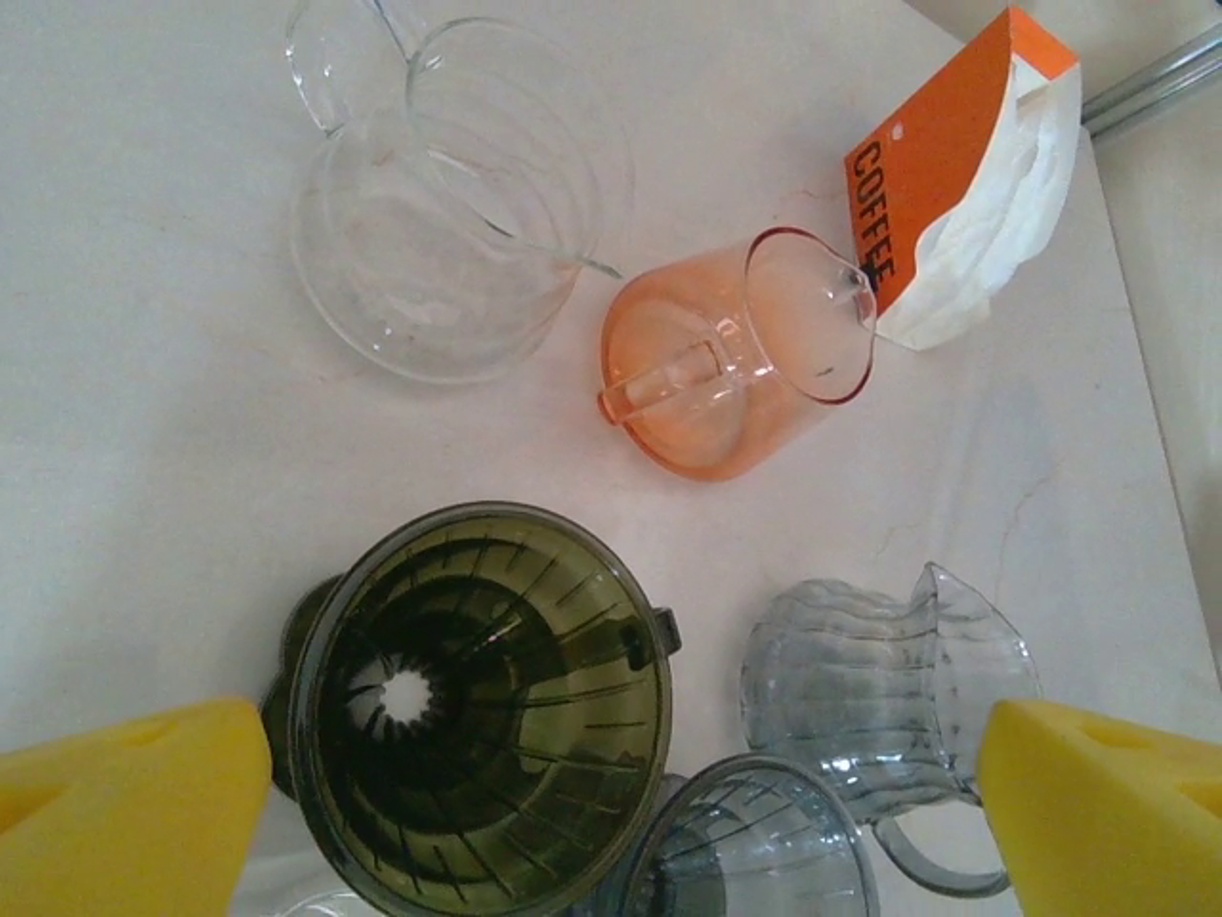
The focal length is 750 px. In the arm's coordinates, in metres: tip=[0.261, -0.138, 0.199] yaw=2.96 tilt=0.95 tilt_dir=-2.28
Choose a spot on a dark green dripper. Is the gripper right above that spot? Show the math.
Dark green dripper: pixel (478, 698)
Spot straight below the gripper: (346, 728)
Offset right in the image ≈ 0.054 m
Offset up in the image ≈ 0.009 m
Image right, in the arm's axes = (cos(yaw), sin(yaw)) = (cos(2.96), sin(2.96)) = (-0.984, 0.181)
Image up, in the arm's axes = (-sin(yaw), cos(yaw)) = (-0.181, -0.984)
Move = offset right * image right + offset up * image up = 0.054 * (-0.984, 0.181) + 0.009 * (-0.181, -0.984) = (-0.055, 0.001) m
Target = tip + move = (0.261, -0.138) + (-0.055, 0.001) = (0.206, -0.137) m
Length of the move = sqrt((-0.055)^2 + 0.001^2) = 0.055 m
Lined up (within 0.02 m)? 0.055 >= 0.02, so no
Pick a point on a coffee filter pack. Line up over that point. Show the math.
Coffee filter pack: pixel (965, 182)
Spot straight below the gripper: (346, 728)
Offset right in the image ≈ 0.284 m
Offset up in the image ≈ 0.268 m
Image right, in the arm's axes = (cos(yaw), sin(yaw)) = (cos(2.96), sin(2.96)) = (-0.984, 0.181)
Image up, in the arm's axes = (-sin(yaw), cos(yaw)) = (-0.181, -0.984)
Move = offset right * image right + offset up * image up = 0.284 * (-0.984, 0.181) + 0.268 * (-0.181, -0.984) = (-0.328, -0.212) m
Target = tip + move = (0.261, -0.138) + (-0.328, -0.212) = (-0.067, -0.350) m
Length of the move = sqrt((-0.328)^2 + (-0.212)^2) = 0.391 m
Lined up to begin with (within 0.02 m)? 0.391 >= 0.02, so no
